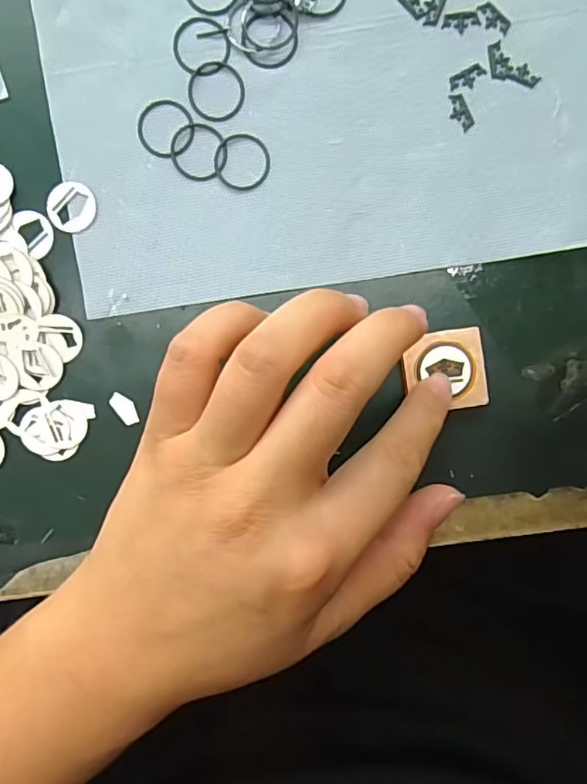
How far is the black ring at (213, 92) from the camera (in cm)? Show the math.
Opposite edges: (216, 61), (216, 122)
True size ≈ 2.2 cm
Size in the image = 122 − 61 = 61 px
Focal length ≈ 560 px
Distance from the camera = focal length × true size ÷ size in the image = 560 × 2.2 ÷ 61 = 20.2 cm
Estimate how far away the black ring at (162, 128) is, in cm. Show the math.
Opposite edges: (166, 99), (166, 159)
True size ≈ 2.2 cm
Size in the image = 159 − 99 = 60 px
Distance from the camera = focal length × true size ÷ size in the image = 560 × 2.2 ÷ 60 = 20.5 cm
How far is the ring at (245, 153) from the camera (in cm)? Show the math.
Opposite edges: (241, 133), (241, 192)
True size ≈ 2.2 cm
Size in the image = 192 − 133 = 59 px
Distance from the camera = focal length × true size ÷ size in the image = 560 × 2.2 ÷ 59 = 20.9 cm
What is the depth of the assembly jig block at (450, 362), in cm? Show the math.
Opposite edges: (402, 368), (485, 368)
True size ≈ 3.1 cm
Size in the image = 485 − 402 = 83 px
Distance from the camera = focal length × true size ÷ size in the image = 560 × 3.1 ÷ 83 = 20.9 cm
